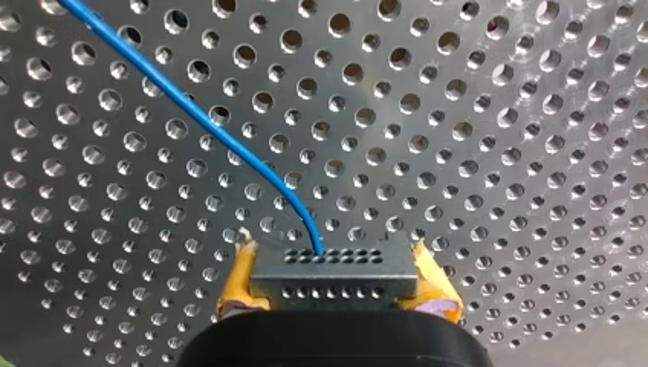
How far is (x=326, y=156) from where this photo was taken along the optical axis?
0.21 meters

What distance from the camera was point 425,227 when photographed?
0.24 metres

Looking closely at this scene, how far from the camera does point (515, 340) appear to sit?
0.29m

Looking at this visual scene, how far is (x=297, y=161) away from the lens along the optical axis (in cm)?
21.2

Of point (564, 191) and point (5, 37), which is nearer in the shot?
point (5, 37)

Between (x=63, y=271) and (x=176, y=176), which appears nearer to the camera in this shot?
(x=176, y=176)

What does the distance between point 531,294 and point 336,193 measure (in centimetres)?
13.2

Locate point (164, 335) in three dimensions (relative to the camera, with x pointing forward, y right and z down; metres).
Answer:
(0.267, -0.093, 0.080)

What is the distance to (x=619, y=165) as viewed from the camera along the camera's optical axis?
0.729ft

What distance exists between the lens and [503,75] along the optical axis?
20.1cm

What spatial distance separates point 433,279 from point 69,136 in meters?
0.17

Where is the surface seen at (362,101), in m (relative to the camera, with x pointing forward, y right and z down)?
(0.199, 0.016, -0.041)

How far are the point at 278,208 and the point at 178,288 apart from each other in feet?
0.25

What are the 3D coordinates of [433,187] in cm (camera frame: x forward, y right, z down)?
(22.4, 5.2, -0.4)

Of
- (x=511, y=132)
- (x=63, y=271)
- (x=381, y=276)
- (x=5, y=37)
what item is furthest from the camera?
(x=63, y=271)

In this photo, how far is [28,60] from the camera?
18.4cm

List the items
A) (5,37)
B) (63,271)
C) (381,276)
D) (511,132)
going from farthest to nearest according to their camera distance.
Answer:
(63,271) > (511,132) > (5,37) > (381,276)

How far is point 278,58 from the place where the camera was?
0.19 m

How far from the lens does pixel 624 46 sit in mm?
192

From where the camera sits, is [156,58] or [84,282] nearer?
[156,58]

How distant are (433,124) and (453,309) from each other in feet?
0.36

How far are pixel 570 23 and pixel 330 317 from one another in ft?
0.56

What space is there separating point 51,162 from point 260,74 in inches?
4.16
